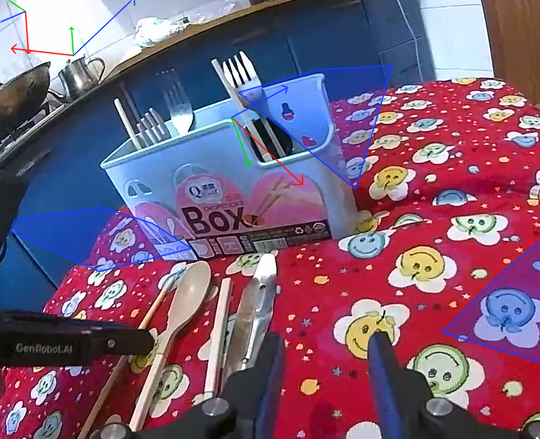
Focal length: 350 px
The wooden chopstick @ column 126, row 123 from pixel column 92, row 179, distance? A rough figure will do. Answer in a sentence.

Between the wooden chopstick @ column 126, row 123 and pixel column 92, row 179, the distance is 472 mm.

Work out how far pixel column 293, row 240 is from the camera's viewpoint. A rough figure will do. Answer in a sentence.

Pixel column 293, row 240 lies at roughly 262 mm from the camera.

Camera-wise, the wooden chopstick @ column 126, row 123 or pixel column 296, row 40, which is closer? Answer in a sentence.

Of the wooden chopstick @ column 126, row 123 and pixel column 296, row 40, the lower depth value goes to the wooden chopstick @ column 126, row 123.

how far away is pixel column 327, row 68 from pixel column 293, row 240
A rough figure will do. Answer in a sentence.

Pixel column 293, row 240 and pixel column 327, row 68 sit about 917 mm from each other.

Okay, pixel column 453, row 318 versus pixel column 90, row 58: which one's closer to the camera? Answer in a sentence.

In this photo, of pixel column 453, row 318 and pixel column 90, row 58, the one closer to the camera is pixel column 453, row 318.

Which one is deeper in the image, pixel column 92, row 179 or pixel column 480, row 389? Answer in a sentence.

Of pixel column 480, row 389 and pixel column 92, row 179, the one sitting further away is pixel column 92, row 179.

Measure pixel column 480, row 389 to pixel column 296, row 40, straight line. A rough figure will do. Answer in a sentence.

The Euclidean distance from pixel column 480, row 389 to pixel column 296, row 40 measures 1011 mm.

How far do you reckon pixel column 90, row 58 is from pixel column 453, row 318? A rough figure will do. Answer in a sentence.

The real-world distance between pixel column 90, row 58 and pixel column 453, row 318 is approximately 1311 mm.

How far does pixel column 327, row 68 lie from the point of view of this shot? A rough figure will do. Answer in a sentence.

From where the picture was taken, pixel column 327, row 68 is about 1017 mm away.

